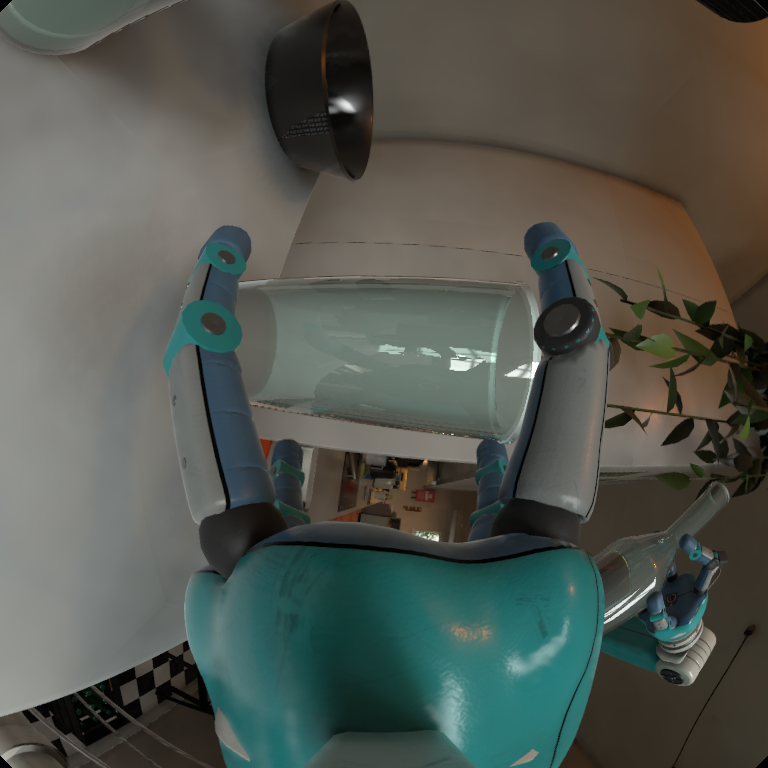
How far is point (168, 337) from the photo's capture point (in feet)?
0.347

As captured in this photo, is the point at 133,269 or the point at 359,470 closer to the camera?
the point at 133,269

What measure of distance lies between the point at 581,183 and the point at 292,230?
0.656 metres

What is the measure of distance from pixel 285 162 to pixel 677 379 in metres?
0.575

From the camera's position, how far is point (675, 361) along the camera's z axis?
0.192 metres

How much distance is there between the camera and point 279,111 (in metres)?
0.132

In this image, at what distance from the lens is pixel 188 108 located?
0.258ft

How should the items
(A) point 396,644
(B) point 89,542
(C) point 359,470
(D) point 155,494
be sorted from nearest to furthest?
(A) point 396,644 → (B) point 89,542 → (D) point 155,494 → (C) point 359,470

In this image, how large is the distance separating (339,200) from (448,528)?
9.129m

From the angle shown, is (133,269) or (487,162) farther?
(487,162)

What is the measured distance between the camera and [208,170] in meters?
0.106

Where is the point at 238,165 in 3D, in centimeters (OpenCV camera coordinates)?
(-7.4, -11.1, 12.6)

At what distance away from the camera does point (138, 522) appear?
0.089 metres

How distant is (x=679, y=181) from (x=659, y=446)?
69.7 cm

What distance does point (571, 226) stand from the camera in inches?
18.15

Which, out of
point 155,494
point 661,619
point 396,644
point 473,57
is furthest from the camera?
point 473,57

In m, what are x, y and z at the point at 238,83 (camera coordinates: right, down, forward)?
(-0.073, -0.151, 0.099)

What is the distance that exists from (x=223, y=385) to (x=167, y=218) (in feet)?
0.297

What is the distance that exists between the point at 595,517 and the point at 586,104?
2.201 m

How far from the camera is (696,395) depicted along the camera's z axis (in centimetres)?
34.5

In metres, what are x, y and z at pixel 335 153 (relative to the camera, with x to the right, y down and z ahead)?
(-0.028, -0.135, 0.154)

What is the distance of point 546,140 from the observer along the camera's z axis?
1.637ft

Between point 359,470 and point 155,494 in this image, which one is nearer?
point 155,494
